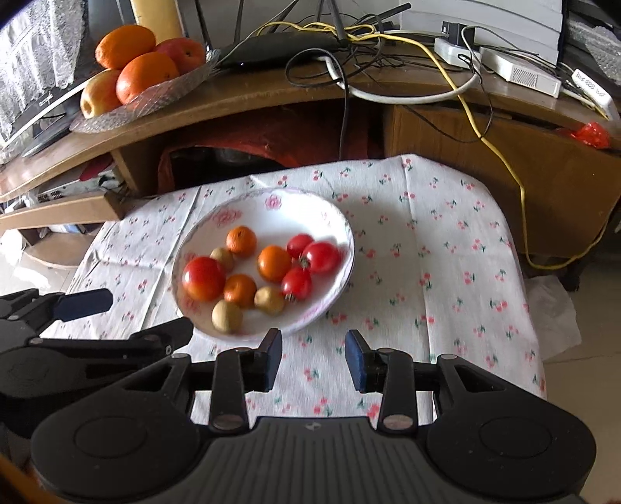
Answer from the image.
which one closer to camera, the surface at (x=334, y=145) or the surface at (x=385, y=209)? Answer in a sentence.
Of the surface at (x=385, y=209) and the surface at (x=334, y=145), the one nearer the lens is the surface at (x=385, y=209).
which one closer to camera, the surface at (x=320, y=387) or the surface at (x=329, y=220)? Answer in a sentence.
Of the surface at (x=329, y=220) and the surface at (x=320, y=387), the one nearer the lens is the surface at (x=320, y=387).
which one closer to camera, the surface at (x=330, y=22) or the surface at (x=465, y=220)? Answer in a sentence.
Of the surface at (x=465, y=220) and the surface at (x=330, y=22), the one nearer the lens is the surface at (x=465, y=220).
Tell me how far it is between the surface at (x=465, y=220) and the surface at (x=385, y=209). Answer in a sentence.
The 3D distance between the surface at (x=465, y=220) and the surface at (x=385, y=209) comes to 9.6 centimetres.
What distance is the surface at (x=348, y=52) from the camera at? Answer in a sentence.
The range from the camera to the surface at (x=348, y=52) is 33.1 centimetres.
